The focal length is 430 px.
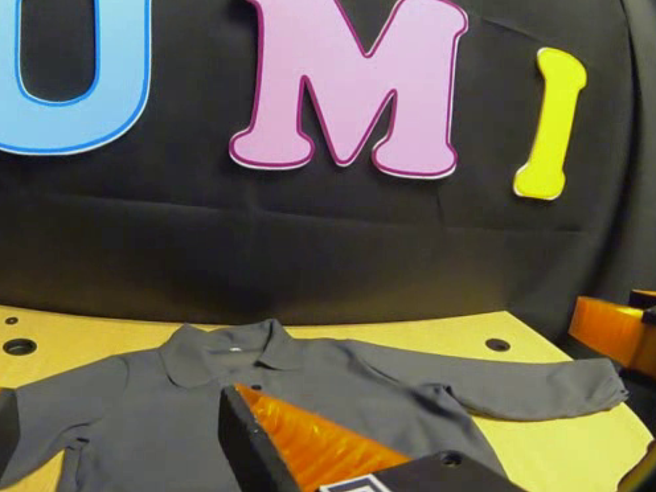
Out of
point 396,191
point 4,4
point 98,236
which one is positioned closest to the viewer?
point 4,4

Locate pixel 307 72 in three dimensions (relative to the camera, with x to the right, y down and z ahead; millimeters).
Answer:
(-10, -255, 524)

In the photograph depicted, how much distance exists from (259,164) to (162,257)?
216 mm

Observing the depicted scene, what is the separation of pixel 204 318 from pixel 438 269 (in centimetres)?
43.2

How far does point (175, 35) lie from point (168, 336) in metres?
0.51

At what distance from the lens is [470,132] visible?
0.66 metres

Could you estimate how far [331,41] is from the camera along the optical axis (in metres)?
0.52

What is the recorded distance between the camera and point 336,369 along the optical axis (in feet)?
2.11

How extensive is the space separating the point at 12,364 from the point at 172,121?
458 mm

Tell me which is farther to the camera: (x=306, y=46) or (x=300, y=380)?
(x=300, y=380)

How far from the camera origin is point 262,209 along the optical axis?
0.60 metres

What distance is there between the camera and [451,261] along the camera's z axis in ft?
2.55

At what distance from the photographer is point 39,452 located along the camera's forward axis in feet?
1.08

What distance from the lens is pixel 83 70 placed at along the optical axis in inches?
16.68

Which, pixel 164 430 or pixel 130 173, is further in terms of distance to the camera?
pixel 130 173

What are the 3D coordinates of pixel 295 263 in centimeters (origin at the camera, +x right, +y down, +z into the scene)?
(-5.1, 3.1, 66.8)

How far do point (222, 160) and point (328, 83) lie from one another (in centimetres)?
19.0

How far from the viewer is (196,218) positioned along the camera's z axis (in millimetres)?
579

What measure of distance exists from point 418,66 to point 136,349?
637mm

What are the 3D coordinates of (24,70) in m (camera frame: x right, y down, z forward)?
(-0.366, -0.262, 0.391)

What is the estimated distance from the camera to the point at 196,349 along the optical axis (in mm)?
601

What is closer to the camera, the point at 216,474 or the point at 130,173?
the point at 216,474

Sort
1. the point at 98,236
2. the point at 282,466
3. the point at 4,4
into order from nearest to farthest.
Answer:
the point at 282,466 → the point at 4,4 → the point at 98,236
